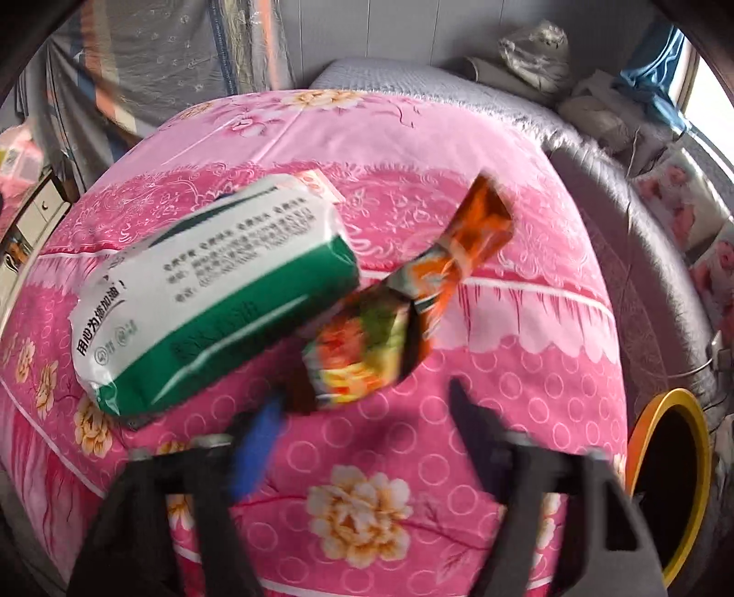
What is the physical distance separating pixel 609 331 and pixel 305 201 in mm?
232

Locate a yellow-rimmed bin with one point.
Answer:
(670, 487)

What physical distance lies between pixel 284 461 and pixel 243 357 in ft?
0.184

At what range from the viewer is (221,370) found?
0.126 meters

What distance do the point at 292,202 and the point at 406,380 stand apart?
0.104m

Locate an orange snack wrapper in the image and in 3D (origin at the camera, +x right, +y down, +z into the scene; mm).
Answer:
(404,316), at (14, 1, 103)

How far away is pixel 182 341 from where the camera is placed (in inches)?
4.02

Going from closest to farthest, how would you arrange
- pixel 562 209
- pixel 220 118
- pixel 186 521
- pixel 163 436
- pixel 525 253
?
1. pixel 186 521
2. pixel 163 436
3. pixel 525 253
4. pixel 562 209
5. pixel 220 118

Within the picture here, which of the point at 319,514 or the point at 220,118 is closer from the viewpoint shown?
the point at 319,514

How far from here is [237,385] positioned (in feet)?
0.432

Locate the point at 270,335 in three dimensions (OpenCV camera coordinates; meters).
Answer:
(-0.048, 0.012, 0.135)

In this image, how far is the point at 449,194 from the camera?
0.705 feet

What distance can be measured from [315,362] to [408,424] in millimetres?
55

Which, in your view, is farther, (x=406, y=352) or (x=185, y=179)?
(x=185, y=179)

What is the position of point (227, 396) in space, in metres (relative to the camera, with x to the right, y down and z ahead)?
(-0.072, 0.043, 0.128)

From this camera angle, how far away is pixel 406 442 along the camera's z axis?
0.394 feet

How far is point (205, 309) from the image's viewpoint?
10.4cm

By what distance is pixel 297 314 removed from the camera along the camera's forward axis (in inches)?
5.39

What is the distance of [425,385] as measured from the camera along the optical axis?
0.136 m
